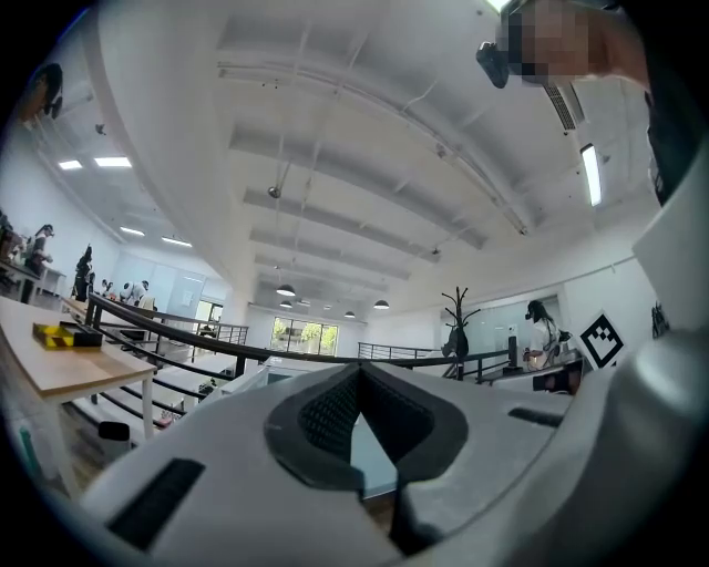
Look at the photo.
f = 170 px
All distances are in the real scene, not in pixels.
Question: how far between the point at (462, 258) and the point at (339, 234)
Answer: Close to 3.71m.

Question: How far away does the point at (325, 247) sit from the point where this was shot?
Answer: 4.92m from the camera.

Question: Could you check if the point at (462, 258) is closer to the camera than 9m? (yes/no)
Answer: Yes.

Question: Which one is closer up, the point at (339, 234) or the point at (285, 214)?
Answer: The point at (285, 214) sits closer.

Question: Work out how far the point at (339, 179) is from the camera's viewpoint.
Answer: Looks like 2.48m.

Question: Depth reading at the point at (221, 236)?
Answer: It's about 2.86m away.

Question: distance camera the point at (400, 246)
Answer: Depth: 4.47m.

